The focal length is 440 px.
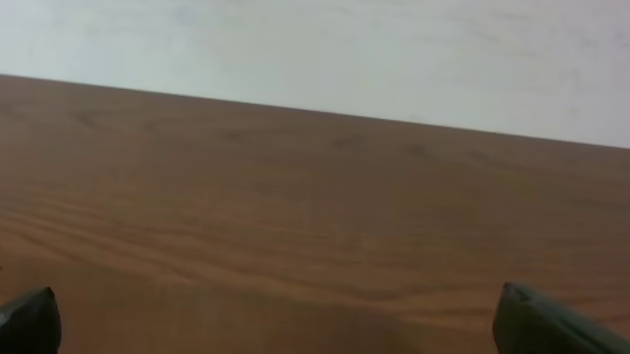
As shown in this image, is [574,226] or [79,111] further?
[79,111]

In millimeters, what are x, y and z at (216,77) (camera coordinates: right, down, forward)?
(-135, -137, 594)

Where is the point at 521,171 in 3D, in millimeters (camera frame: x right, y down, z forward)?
(233, -7, 528)

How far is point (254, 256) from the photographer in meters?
0.359

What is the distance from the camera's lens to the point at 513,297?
0.095 m

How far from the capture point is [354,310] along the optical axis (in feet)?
1.062

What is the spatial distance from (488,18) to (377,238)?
0.310 metres

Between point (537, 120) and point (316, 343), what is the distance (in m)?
0.445

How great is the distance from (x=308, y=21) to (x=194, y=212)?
0.289m

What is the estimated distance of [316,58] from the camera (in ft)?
1.866

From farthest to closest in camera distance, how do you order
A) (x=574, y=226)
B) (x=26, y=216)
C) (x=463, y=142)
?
(x=463, y=142) → (x=574, y=226) → (x=26, y=216)

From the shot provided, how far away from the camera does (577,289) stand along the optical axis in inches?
14.61

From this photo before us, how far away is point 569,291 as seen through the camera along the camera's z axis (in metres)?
0.367

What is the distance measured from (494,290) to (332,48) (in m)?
0.342

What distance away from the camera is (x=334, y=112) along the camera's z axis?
0.608 metres

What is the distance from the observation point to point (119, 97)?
1.929ft

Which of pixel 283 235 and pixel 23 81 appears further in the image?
pixel 23 81

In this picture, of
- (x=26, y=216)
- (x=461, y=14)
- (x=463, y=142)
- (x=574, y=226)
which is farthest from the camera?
(x=463, y=142)

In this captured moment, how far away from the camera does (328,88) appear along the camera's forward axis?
58.9 cm

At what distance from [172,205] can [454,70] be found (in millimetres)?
379

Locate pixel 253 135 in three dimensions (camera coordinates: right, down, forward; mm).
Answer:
(-75, -50, 533)

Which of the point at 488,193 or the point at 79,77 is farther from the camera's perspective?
the point at 79,77

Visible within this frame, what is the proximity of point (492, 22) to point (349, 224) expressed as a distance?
31.1 cm
